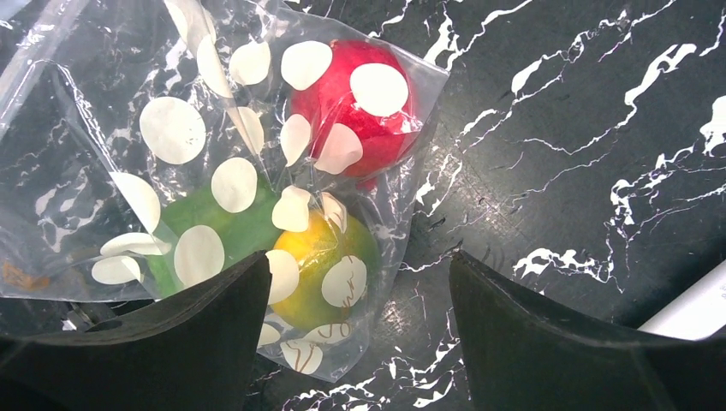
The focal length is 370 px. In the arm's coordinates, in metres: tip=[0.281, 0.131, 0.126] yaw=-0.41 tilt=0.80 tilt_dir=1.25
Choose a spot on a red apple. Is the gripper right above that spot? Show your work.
Red apple: at (351, 103)
Going straight down, the gripper lands at: (369, 233)
Gap right in the picture ≈ -0.007 m
Gap up in the picture ≈ 0.068 m
Picture right, in the arm's axes = (cos(yaw), sin(yaw)) = (cos(-0.41), sin(-0.41)) = (0.917, -0.399)
Picture up, in the arm's axes = (-sin(yaw), cos(yaw)) = (0.399, 0.917)
Move = gap right × picture right + gap up × picture up = -0.007 × (0.917, -0.399) + 0.068 × (0.399, 0.917) = (0.021, 0.065) m
New position = tip + move = (0.281, 0.131) + (0.021, 0.065) = (0.302, 0.196) m
Distance to move = √(0.021² + 0.065²) = 0.068 m
Lined up (within 0.02 m)? 0.068 ≥ 0.02, so no
